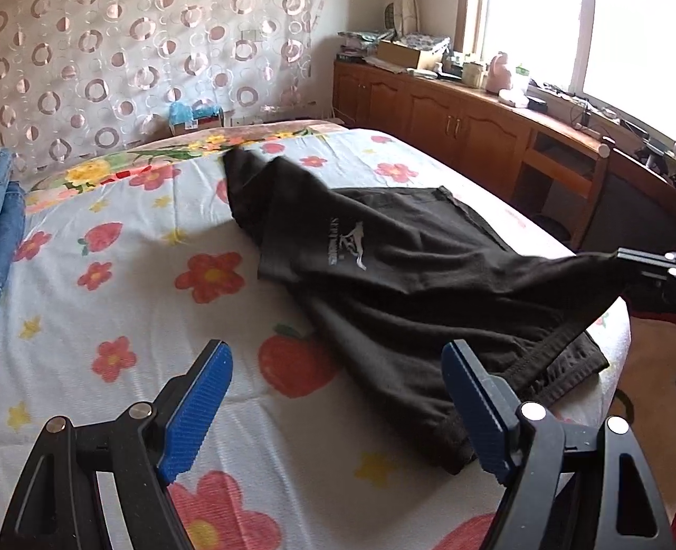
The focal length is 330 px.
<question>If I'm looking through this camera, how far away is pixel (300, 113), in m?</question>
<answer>1.913 m</answer>
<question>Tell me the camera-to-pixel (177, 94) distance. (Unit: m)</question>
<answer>1.477 m</answer>
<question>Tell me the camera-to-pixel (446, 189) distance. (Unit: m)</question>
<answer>0.332 m</answer>
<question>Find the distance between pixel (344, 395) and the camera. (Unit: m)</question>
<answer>0.162 m</answer>
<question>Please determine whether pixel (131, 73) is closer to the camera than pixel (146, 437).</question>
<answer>nope</answer>
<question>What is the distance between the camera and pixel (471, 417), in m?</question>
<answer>0.082 m</answer>
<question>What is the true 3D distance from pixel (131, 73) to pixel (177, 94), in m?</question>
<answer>0.313 m</answer>
